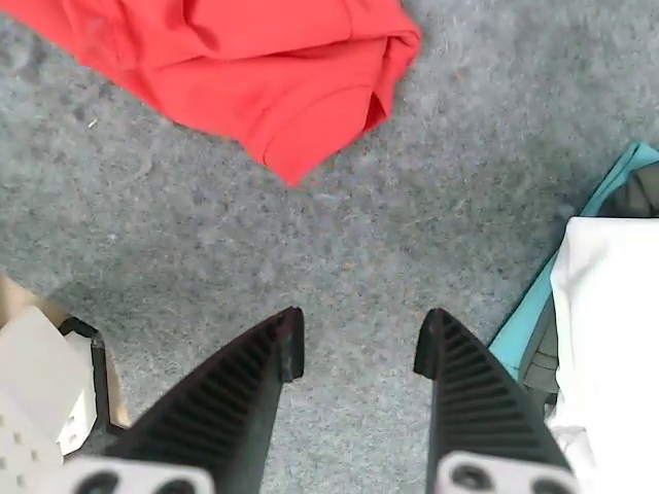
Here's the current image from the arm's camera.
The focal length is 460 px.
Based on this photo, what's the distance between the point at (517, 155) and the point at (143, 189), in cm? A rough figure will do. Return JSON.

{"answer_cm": 18}

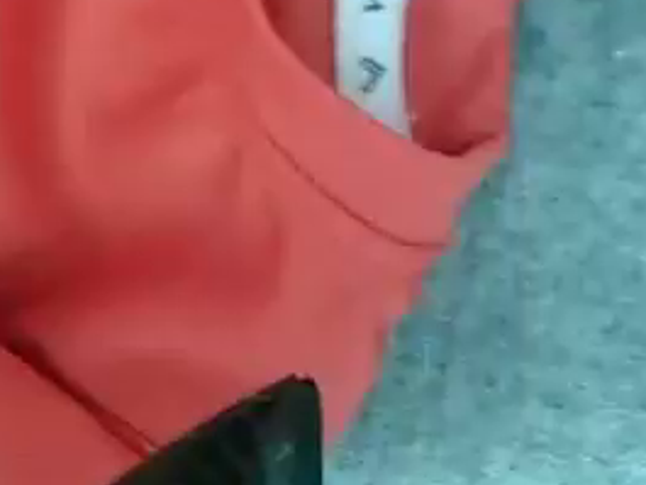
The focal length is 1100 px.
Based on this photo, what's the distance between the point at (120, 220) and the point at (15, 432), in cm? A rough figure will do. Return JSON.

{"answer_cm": 4}

